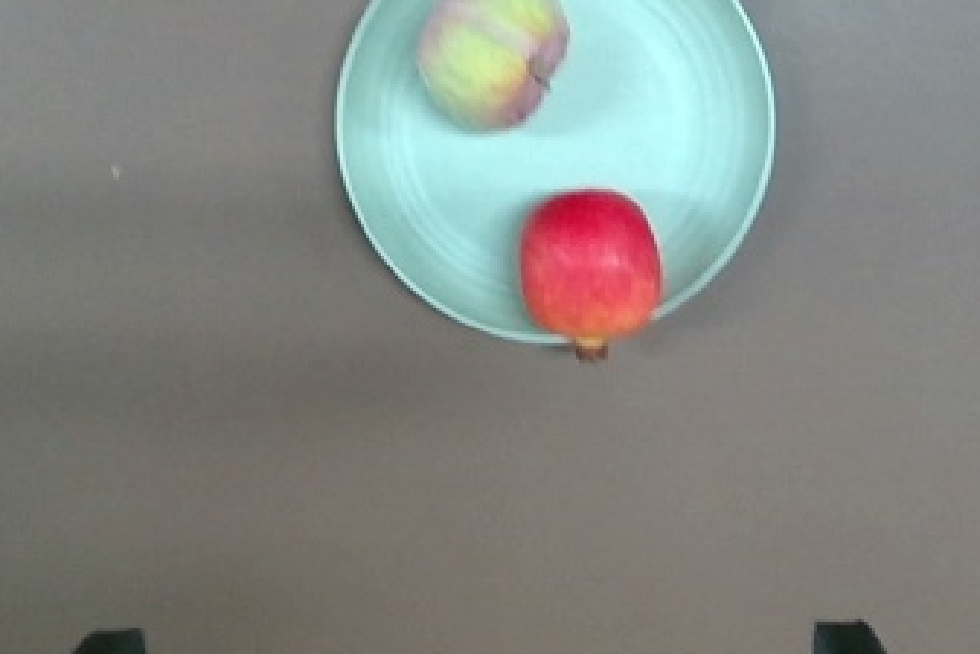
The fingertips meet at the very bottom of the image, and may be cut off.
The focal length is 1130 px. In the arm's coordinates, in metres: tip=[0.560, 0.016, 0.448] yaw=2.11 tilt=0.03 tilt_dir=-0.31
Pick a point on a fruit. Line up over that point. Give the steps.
Fruit: at (585, 248)
Where the gripper would land: (543, 253)
Error right in the picture ≈ 0.020 m
Error up in the picture ≈ 0.003 m
Picture right, in the arm's axes = (cos(yaw), sin(yaw)) = (cos(2.11), sin(2.11)) = (-0.513, 0.858)
Picture up, in the arm's axes = (-sin(yaw), cos(yaw)) = (-0.858, -0.513)
Move = error right × picture right + error up × picture up = 0.020 × (-0.513, 0.858) + 0.003 × (-0.858, -0.513) = (-0.013, 0.016) m
New position = tip + move = (0.560, 0.016) + (-0.013, 0.016) = (0.547, 0.032) m
Distance to move = √((-0.013)² + 0.016²) = 0.021 m
Lined up to begin with (within 0.02 m)? 0.021 ≥ 0.02, so no
